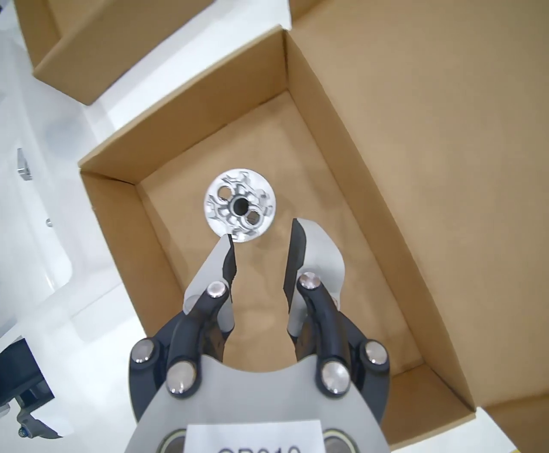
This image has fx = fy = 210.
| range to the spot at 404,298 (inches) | 7 |
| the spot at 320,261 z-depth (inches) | 4 |
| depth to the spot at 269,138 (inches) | 8 |
